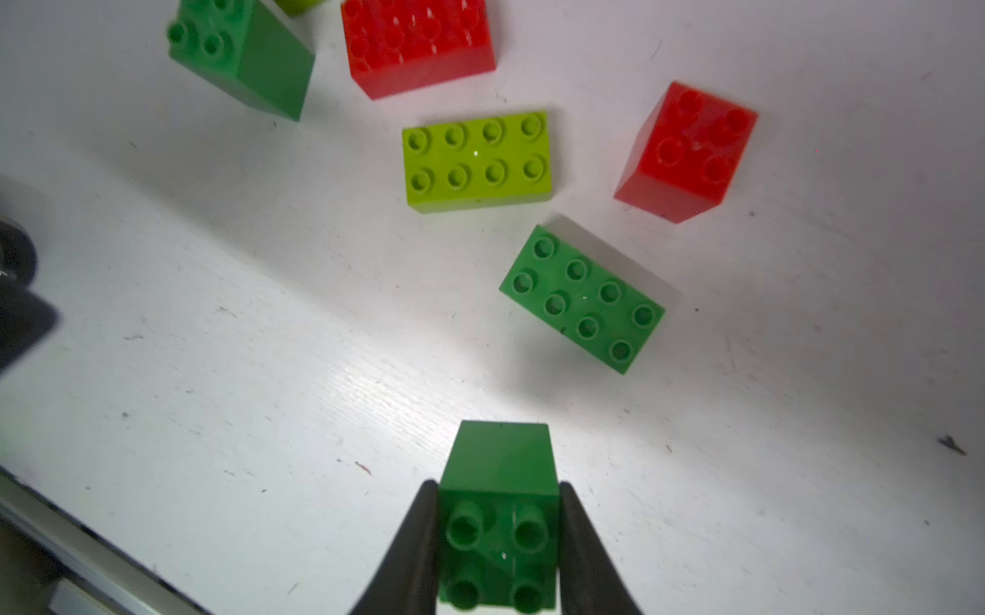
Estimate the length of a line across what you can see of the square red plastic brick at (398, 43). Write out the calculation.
Actual span ≈ 6.2 cm
Edges: (348, 51), (488, 29)
Span in pixels = √((488 - 348)² + (51 - 29)²) = 142 px
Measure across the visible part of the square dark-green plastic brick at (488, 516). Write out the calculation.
Actual span ≈ 2.8 cm
Edges: (439, 514), (559, 519)
Span in pixels = √((559 - 439)² + (519 - 514)²) = 120 px
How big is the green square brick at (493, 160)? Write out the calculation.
Actual span ≈ 6.3 cm
Edges: (405, 172), (549, 154)
Span in pixels = √((549 - 405)² + (172 - 154)²) = 145 px
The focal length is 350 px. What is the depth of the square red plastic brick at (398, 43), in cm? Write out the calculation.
Depth = focal length · actual span / span in pixels = 350 · 6.2 / 142 = 15.3 cm
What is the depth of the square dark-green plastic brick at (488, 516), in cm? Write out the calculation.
Depth = focal length · actual span / span in pixels = 350 · 2.8 / 120 = 8.2 cm
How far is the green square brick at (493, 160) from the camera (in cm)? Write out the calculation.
Depth = focal length · actual span / span in pixels = 350 · 6.3 / 145 = 15.2 cm
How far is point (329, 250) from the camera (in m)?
0.178
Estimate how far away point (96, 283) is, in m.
0.192
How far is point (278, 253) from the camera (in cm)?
18.0
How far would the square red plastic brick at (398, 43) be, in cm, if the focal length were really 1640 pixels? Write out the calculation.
Depth = focal length · actual span / span in pixels = 1640 · 6.2 / 142 = 71.6 cm
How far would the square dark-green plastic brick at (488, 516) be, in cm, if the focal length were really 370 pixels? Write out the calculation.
Depth = focal length · actual span / span in pixels = 370 · 2.8 / 120 = 8.6 cm
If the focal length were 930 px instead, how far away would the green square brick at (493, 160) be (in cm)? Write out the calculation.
Depth = focal length · actual span / span in pixels = 930 · 6.3 / 145 = 40.4 cm
